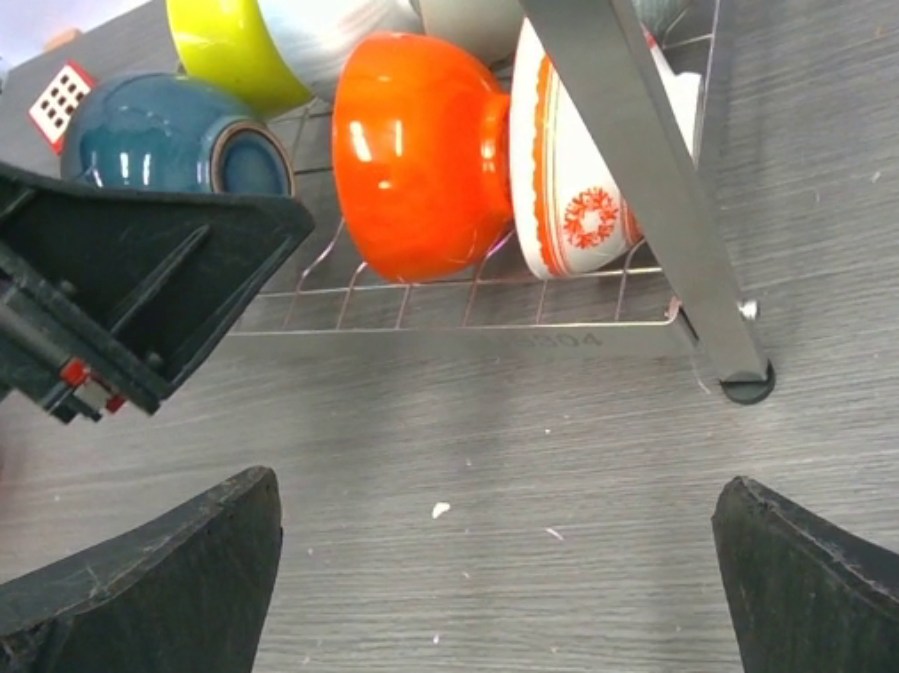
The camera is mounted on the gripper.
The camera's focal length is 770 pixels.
| fingertip plane to the outer orange bowl at pixel x=423, y=105 (mm) | 199 |
| lateral correction for the outer orange bowl at pixel x=423, y=105 | left |
